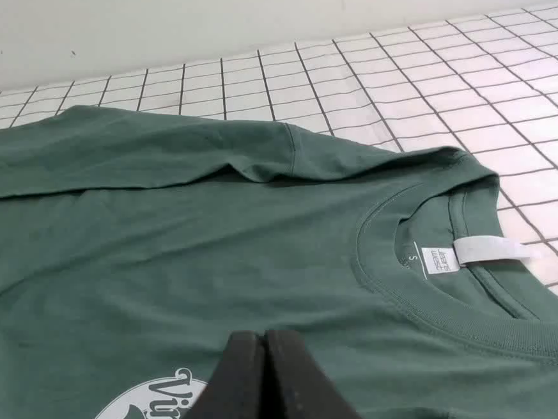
Q1. Work out how much farther pixel x=10, y=142 lies from the camera than pixel x=15, y=364 does. Reply in plain English.
A1. Looks like 24.7 cm.

Q2. the depth at pixel x=518, y=389? Reply in plain English.
A2. Around 27.6 cm.

Q3. For this image, determine the depth of pixel x=57, y=352. Reply in plain English.
A3. I'd estimate 32.9 cm.

Q4. For this image, determine the depth of pixel x=424, y=311. Reply in plain English.
A4. I'd estimate 32.3 cm.

